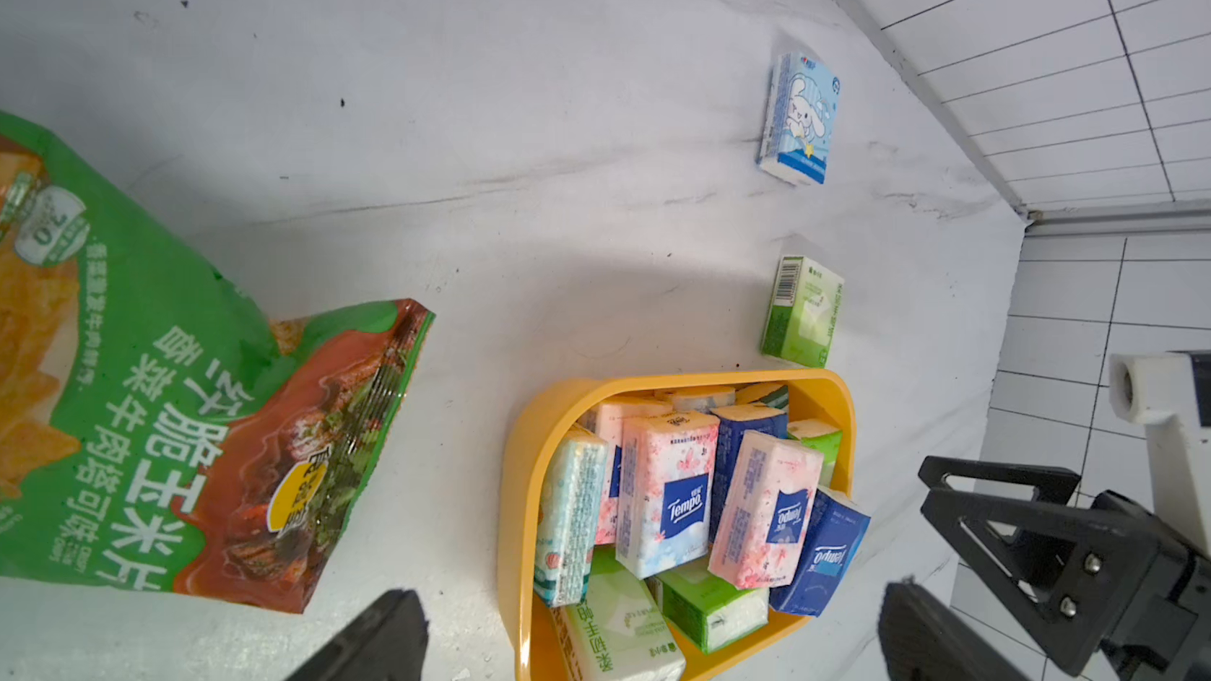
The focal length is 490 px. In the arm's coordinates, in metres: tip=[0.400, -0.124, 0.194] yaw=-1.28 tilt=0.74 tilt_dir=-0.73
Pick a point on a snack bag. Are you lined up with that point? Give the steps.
Snack bag: at (154, 438)
Spot straight below the gripper: (415, 410)
Offset right in the picture ≈ -0.080 m
Offset up in the picture ≈ 0.018 m (measured in the arm's xy plane; from this camera angle, the point appears below the landing spot)
Picture right, in the arm's axes = (cos(yaw), sin(yaw)) = (cos(-1.28), sin(-1.28)) = (0.287, -0.958)
Picture up, in the arm's axes = (-sin(yaw), cos(yaw)) = (0.958, 0.287)
Move = offset right × picture right + offset up × picture up = -0.080 × (0.287, -0.958) + 0.018 × (0.958, 0.287) = (-0.006, 0.082) m
Goal = tip + move = (0.400, -0.124) + (-0.006, 0.082) = (0.394, -0.042) m
Distance to move = √((-0.006)² + 0.082²) = 0.082 m
Lined up (within 0.02 m)? 0.082 ≥ 0.02, so no
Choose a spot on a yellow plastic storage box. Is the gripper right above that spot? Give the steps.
Yellow plastic storage box: at (819, 396)
Spot straight below the gripper: (415, 410)
Offset right in the picture ≈ 0.247 m
Offset up in the picture ≈ -0.020 m (measured in the arm's xy plane; from this camera angle, the point appears above the landing spot)
Picture right, in the arm's axes = (cos(yaw), sin(yaw)) = (cos(-1.28), sin(-1.28)) = (0.287, -0.958)
Picture up, in the arm's axes = (-sin(yaw), cos(yaw)) = (0.958, 0.287)
Move = offset right × picture right + offset up × picture up = 0.247 × (0.287, -0.958) + (-0.020) × (0.958, 0.287) = (0.052, -0.242) m
Goal = tip + move = (0.400, -0.124) + (0.052, -0.242) = (0.452, -0.366) m
Distance to move = √(0.052² + (-0.242)²) = 0.248 m
Lined up (within 0.02 m)? 0.248 ≥ 0.02, so no
